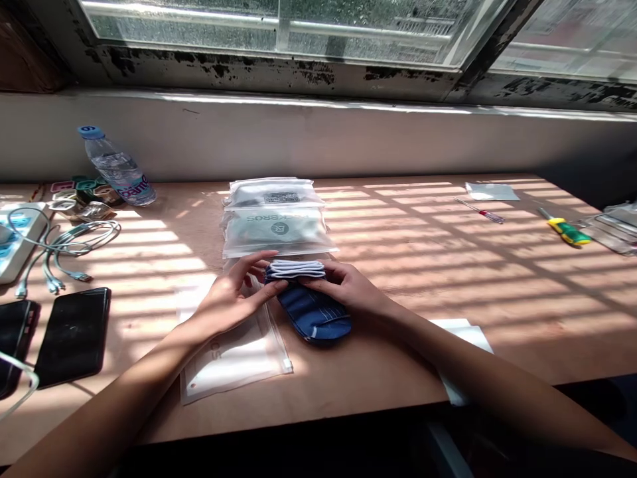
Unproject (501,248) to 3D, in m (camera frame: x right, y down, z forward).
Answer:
(0.385, 0.028, 0.531)

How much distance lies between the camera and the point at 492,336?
0.382 metres

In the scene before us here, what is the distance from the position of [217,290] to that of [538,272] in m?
0.609

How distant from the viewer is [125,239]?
1.167 ft

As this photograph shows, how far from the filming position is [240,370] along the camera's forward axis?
25.9cm

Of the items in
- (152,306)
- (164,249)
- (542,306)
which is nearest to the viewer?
(152,306)

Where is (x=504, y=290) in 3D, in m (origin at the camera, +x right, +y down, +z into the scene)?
(0.328, 0.125, 0.447)

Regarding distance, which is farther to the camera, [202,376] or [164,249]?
[164,249]

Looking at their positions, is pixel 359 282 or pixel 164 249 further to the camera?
pixel 164 249

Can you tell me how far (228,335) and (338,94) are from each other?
66.4cm

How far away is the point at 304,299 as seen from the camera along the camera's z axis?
295 mm

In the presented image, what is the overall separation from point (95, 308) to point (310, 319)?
1.059 ft

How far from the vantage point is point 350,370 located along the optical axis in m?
0.296

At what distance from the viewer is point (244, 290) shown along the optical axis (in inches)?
12.39

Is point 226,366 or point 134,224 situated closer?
point 226,366

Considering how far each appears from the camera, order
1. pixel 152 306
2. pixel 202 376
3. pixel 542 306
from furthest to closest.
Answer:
pixel 542 306, pixel 152 306, pixel 202 376

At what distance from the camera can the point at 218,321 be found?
0.236m

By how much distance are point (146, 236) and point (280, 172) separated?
392mm

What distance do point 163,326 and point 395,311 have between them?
331 mm

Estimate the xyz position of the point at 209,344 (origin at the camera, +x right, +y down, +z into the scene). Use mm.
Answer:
(-155, 198, 270)

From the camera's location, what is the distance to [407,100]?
0.528m

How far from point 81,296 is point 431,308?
1.880 feet

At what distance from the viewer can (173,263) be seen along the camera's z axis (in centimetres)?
34.3
